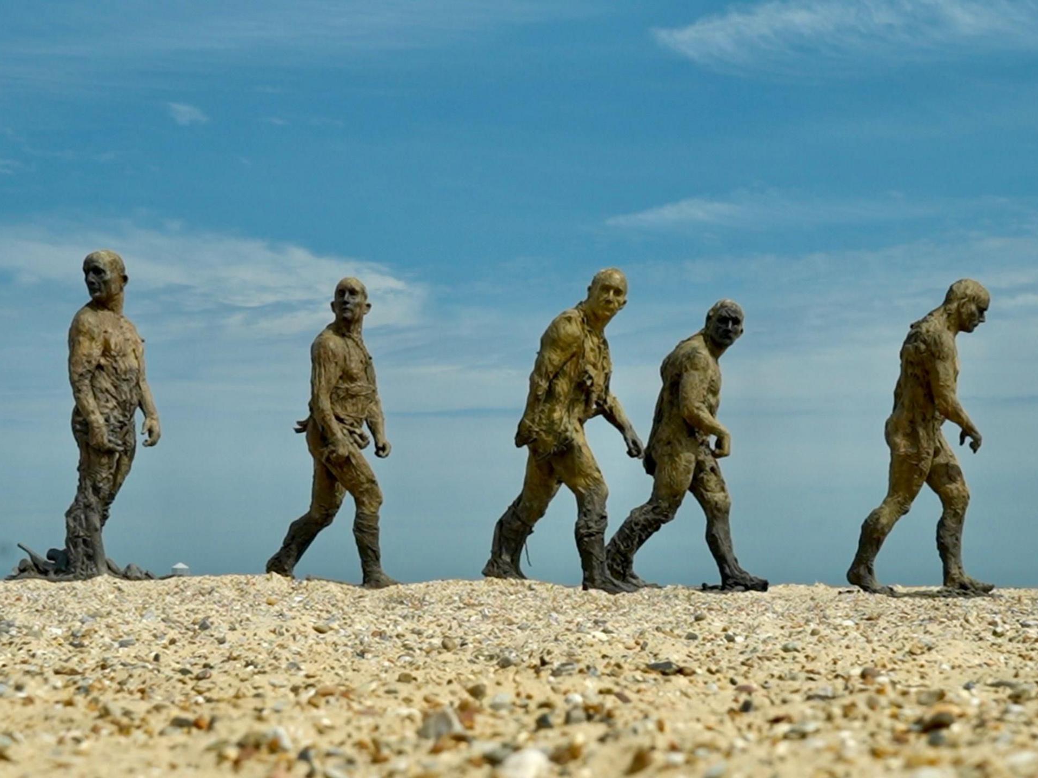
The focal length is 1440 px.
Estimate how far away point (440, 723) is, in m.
6.598
